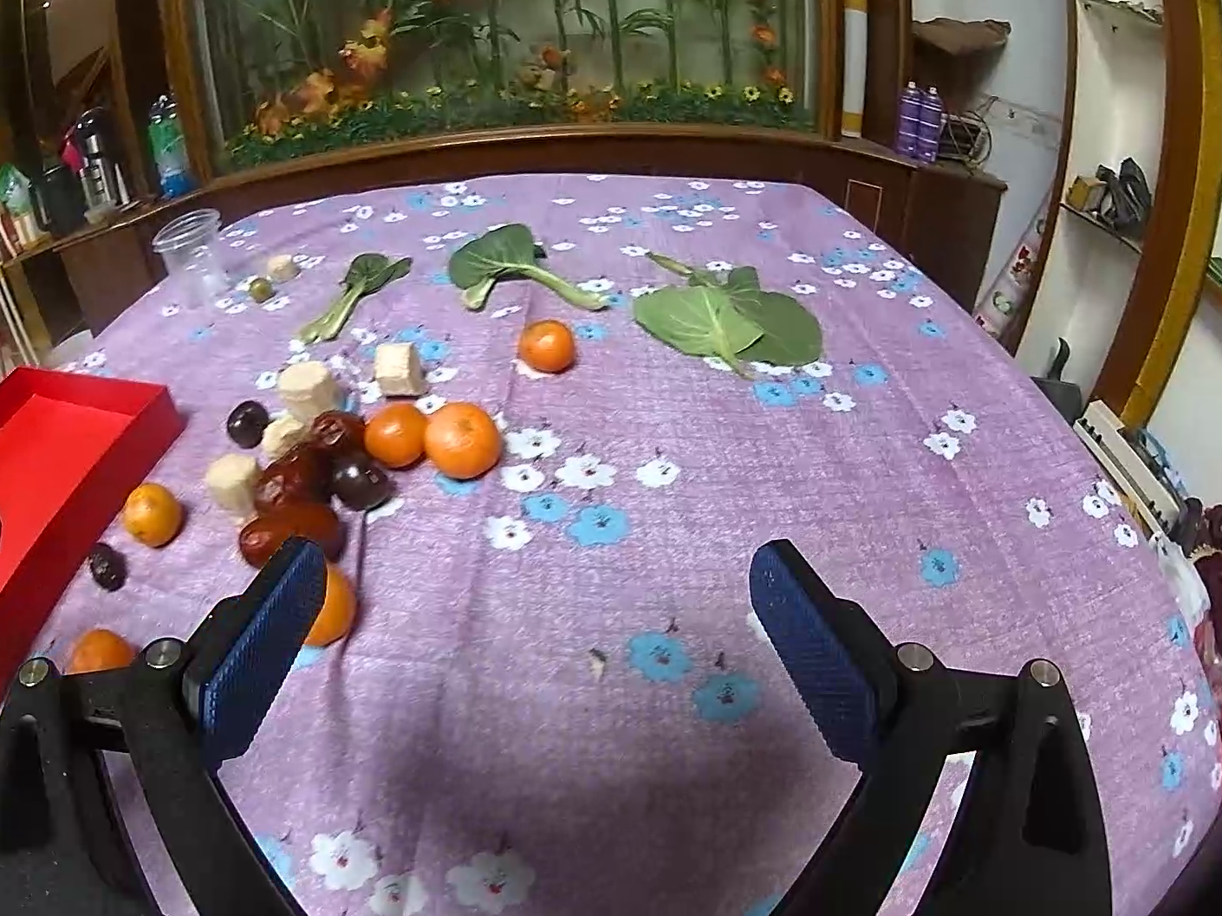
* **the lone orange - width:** 3.6 centimeters.
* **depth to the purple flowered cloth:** 24.2 centimeters.
